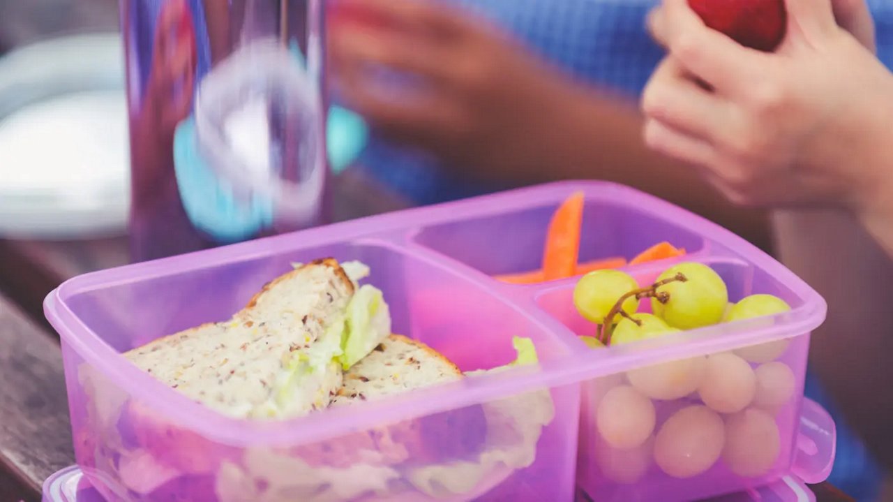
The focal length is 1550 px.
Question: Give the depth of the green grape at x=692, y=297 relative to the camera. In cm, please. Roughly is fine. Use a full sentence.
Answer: The green grape at x=692, y=297 appears at a camera distance of 47 cm.

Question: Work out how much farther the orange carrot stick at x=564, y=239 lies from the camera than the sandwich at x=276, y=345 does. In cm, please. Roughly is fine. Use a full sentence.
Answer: From the camera, the orange carrot stick at x=564, y=239 is more distant than the sandwich at x=276, y=345 by 9 cm.

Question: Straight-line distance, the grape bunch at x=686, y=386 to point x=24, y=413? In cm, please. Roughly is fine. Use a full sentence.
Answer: The vector from the grape bunch at x=686, y=386 to point x=24, y=413 has a length of 21 cm.

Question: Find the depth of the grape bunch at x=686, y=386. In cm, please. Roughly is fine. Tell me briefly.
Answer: The depth of the grape bunch at x=686, y=386 is 44 cm.

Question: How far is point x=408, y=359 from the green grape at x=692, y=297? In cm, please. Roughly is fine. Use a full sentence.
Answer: The distance separating point x=408, y=359 and the green grape at x=692, y=297 is roughly 9 cm.

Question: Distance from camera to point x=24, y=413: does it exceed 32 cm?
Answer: yep

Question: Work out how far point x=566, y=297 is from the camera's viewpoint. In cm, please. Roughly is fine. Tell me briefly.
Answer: Point x=566, y=297 appears at a camera distance of 50 cm.

